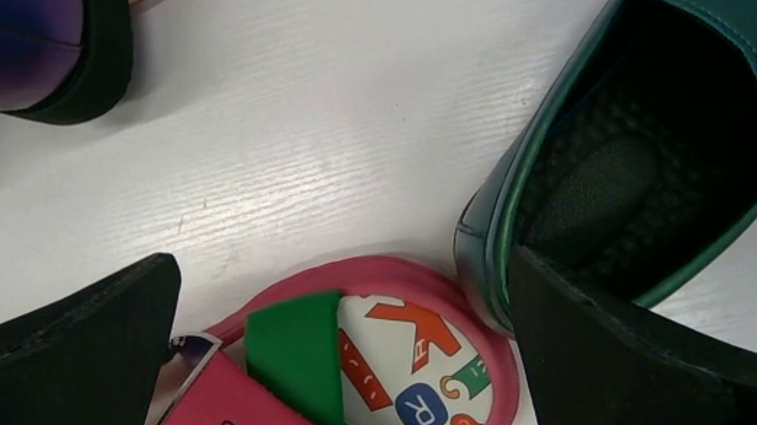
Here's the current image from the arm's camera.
<question>If the image were flipped vertically, which would be further left, the green loafer or the flip-flop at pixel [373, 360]?</question>
<answer>The flip-flop.</answer>
<question>Looking from the camera, where would a wedge on the green loafer stop it from drifting sideways into the flip-flop, right or left?</question>
<answer>Left.</answer>
<question>Trimming the image upward from its lower edge, which of the green loafer or the flip-flop is the first to be trimmed off?</question>
<answer>The flip-flop.</answer>
<question>With a gradient filter shading the lower part of the frame, which of the flip-flop or the green loafer receives heavier shading?</question>
<answer>The flip-flop.</answer>
